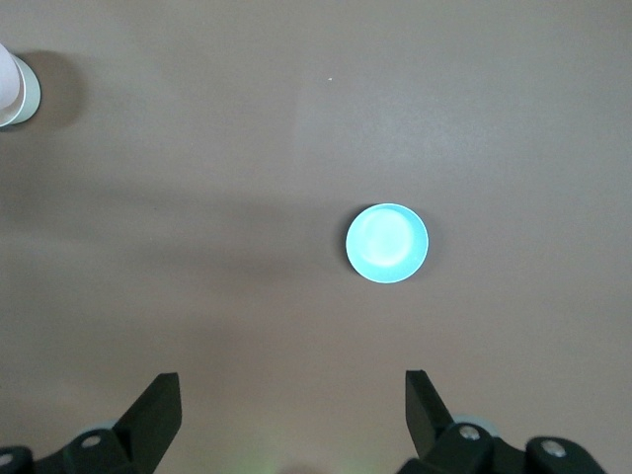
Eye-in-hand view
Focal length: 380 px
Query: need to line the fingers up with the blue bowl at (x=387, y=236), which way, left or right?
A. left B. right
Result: B. right
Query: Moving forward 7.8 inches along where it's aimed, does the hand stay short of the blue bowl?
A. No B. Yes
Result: B. Yes
